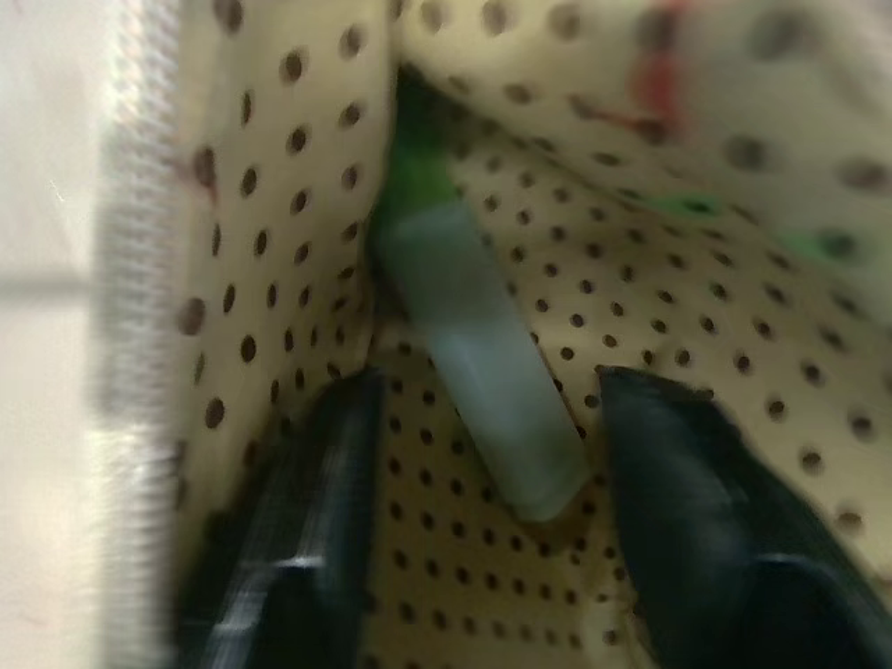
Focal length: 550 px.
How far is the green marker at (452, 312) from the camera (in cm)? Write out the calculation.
Actual size ≈ 2.3 cm
Edge pixels: (415, 328), (506, 289)
Size in pixels = √((506 - 415)² + (328 - 289)²) = 99 px
Depth = focal length · actual size / size in pixels = 550 · 2.3 / 99 = 12.8 cm
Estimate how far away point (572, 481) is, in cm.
12.9
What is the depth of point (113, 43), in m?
0.05
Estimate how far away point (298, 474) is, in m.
0.07
